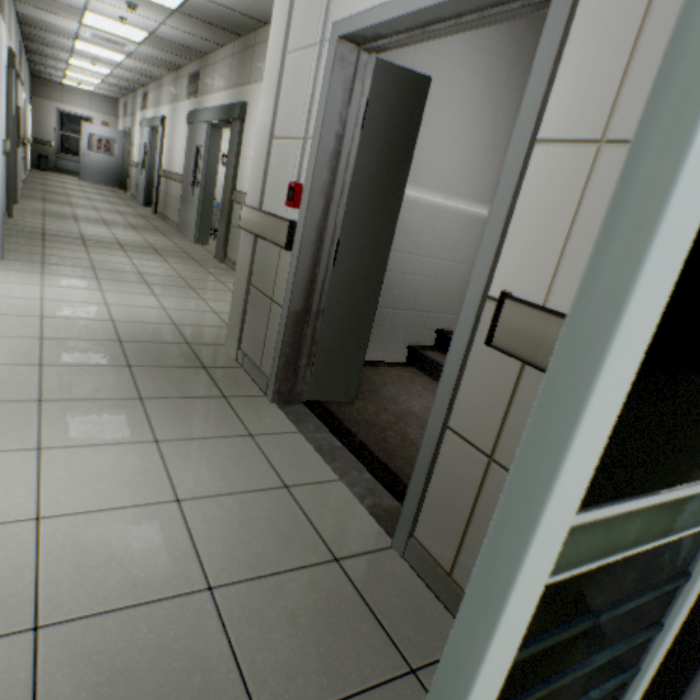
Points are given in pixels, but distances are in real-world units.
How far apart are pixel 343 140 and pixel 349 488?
1886 mm

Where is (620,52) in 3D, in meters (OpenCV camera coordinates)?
(0.72, -0.79, 1.33)

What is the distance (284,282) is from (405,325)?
175cm

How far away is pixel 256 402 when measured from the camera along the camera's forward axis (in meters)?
3.10

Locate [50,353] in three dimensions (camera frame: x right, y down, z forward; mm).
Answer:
(-1950, 29, 3117)

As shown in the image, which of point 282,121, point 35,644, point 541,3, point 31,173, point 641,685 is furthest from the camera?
point 31,173

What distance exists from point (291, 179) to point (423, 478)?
204 cm

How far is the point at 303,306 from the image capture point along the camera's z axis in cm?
301

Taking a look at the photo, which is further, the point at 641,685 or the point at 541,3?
the point at 541,3

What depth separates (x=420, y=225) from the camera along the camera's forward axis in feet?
13.9

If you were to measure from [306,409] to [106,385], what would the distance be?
4.00 ft

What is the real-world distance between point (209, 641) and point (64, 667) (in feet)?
1.25

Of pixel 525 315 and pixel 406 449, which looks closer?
pixel 525 315

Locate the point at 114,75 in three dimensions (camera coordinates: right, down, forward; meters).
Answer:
(-6.61, -7.67, 13.67)

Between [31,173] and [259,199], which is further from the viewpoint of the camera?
[31,173]

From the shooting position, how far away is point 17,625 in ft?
4.39

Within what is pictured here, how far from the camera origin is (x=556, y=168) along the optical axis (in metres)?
1.48

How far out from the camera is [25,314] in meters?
3.70

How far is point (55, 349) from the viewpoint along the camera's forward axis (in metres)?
3.20

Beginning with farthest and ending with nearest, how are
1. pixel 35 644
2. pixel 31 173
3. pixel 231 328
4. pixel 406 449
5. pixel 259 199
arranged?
pixel 31 173 > pixel 231 328 > pixel 259 199 > pixel 406 449 > pixel 35 644

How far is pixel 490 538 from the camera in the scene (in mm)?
672

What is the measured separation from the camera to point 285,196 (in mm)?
3099

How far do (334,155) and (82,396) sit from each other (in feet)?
6.41
